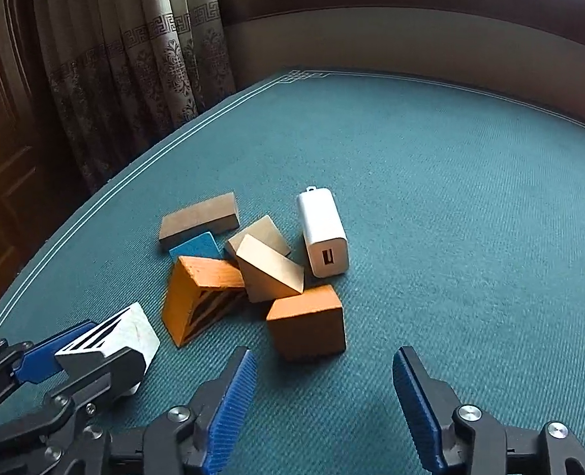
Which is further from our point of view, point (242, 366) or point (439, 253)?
point (439, 253)

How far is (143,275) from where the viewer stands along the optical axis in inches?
8.16

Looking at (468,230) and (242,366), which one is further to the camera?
(468,230)

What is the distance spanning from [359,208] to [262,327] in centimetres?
10.7

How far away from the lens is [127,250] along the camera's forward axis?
0.764ft

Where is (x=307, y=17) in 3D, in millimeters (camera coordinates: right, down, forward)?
(15, -445, 515)

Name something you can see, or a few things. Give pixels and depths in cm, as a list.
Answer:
- orange cube (307,326): 12.1 cm

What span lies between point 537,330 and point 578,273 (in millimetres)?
62

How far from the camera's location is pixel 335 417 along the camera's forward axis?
0.118 metres

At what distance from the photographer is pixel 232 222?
0.216 m

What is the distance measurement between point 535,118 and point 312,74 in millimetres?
361

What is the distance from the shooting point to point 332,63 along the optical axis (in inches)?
21.74

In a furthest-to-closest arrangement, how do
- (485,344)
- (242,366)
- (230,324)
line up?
(230,324) > (485,344) > (242,366)

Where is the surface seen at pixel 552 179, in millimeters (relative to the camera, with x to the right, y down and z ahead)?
(226, -60, 203)

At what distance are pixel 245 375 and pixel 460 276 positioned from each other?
12.7 cm

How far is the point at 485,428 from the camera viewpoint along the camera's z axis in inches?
2.27

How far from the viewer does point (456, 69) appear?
0.417 metres

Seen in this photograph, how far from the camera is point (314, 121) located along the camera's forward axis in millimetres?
336
